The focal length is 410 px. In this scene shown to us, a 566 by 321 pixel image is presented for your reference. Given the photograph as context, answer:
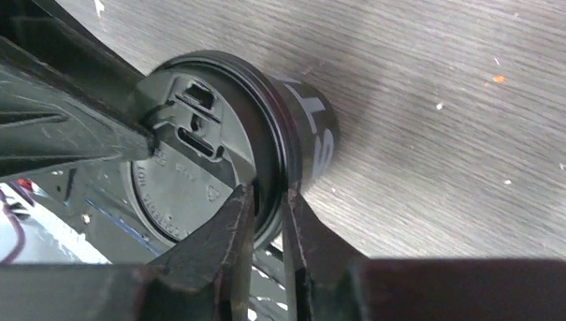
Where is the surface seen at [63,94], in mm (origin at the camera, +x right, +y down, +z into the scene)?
(-82, -25, 149)

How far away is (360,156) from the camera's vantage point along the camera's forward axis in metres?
0.235

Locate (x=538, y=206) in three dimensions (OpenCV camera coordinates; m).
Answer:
(0.123, 0.022, 0.196)

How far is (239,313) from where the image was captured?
0.097m

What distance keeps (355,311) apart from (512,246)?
203 mm

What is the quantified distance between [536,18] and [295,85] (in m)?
0.117

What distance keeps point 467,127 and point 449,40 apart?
1.75 inches

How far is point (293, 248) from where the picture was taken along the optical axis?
9.2 centimetres

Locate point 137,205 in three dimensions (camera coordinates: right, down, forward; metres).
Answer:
(-0.067, 0.021, 0.185)

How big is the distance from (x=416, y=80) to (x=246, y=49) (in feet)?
0.356

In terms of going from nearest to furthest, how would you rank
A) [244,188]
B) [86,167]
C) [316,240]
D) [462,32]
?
[316,240] → [244,188] → [462,32] → [86,167]

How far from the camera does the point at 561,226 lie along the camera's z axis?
0.193 m

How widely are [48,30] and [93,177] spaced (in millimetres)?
209

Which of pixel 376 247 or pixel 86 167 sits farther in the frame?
pixel 86 167

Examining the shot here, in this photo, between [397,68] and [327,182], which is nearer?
[397,68]

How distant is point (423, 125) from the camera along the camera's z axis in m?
0.215

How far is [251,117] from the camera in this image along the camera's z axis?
148mm

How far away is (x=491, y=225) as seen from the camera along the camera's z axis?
0.208 m

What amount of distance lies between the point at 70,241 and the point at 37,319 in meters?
0.409

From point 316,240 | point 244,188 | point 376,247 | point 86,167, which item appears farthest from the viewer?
point 86,167

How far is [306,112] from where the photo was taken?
0.619ft

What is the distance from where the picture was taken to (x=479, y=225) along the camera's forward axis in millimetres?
211
